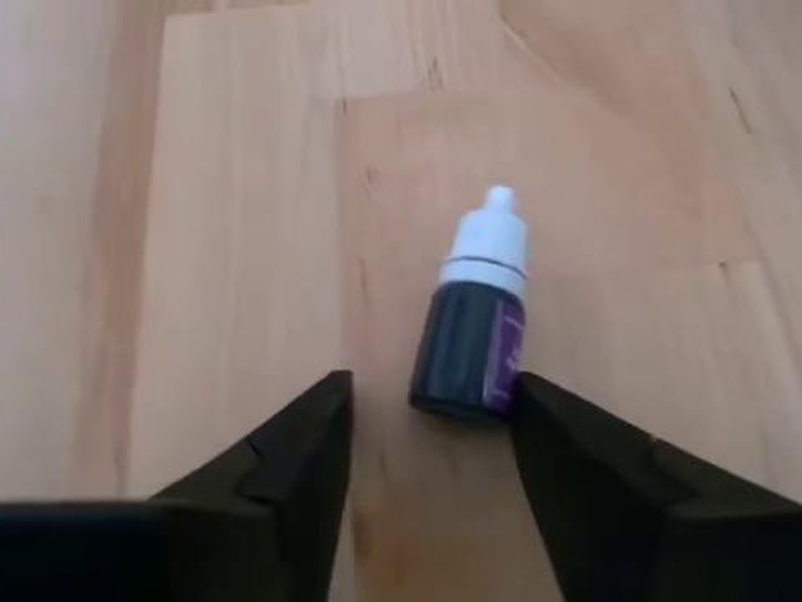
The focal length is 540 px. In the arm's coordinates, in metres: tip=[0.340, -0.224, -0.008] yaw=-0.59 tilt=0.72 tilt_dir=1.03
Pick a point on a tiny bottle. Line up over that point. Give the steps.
Tiny bottle: at (478, 326)
Going straight down, the gripper lands at: (435, 400)
Offset right in the picture ~ 0.008 m
Offset up in the picture ~ 0.010 m
Picture right, in the arm's axes = (cos(yaw), sin(yaw)) = (cos(-0.59), sin(-0.59)) = (0.831, -0.556)
Picture up, in the arm's axes = (-sin(yaw), cos(yaw)) = (0.556, 0.831)
Move = offset right * picture right + offset up * picture up = 0.008 * (0.831, -0.556) + 0.010 * (0.556, 0.831) = (0.012, 0.004) m
New position = tip + move = (0.340, -0.224) + (0.012, 0.004) = (0.352, -0.220) m
Distance to move = sqrt(0.012**2 + 0.004**2) = 0.013 m
Lined up before moving (within 0.02 m)? 0.013 < 0.02, so yes
